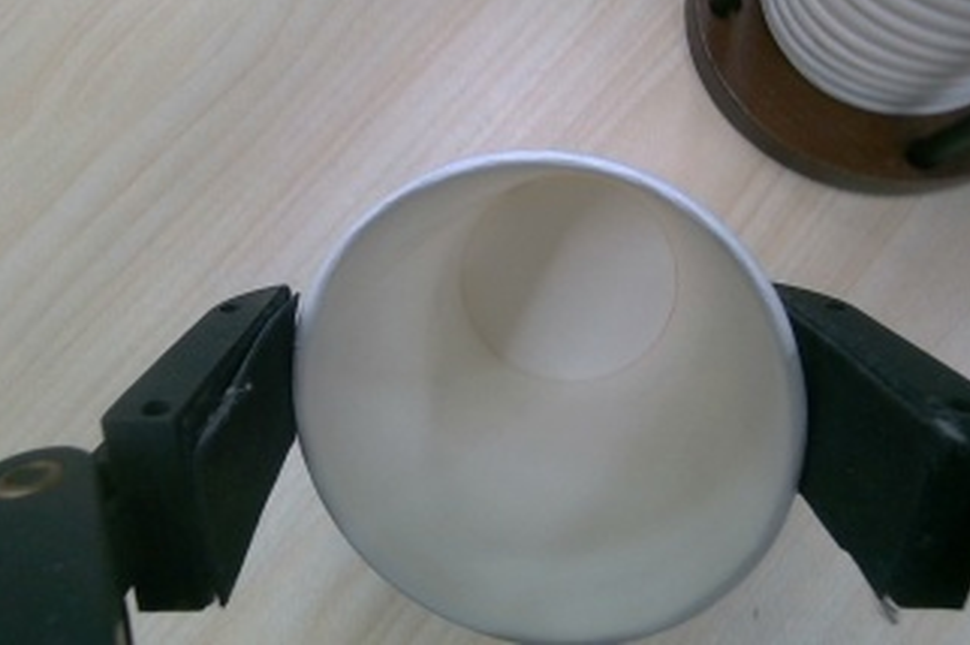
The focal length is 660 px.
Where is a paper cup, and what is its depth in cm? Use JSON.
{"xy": [552, 405], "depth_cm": 11.9}
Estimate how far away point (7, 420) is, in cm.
18.2
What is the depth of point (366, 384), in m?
0.10
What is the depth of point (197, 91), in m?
0.19
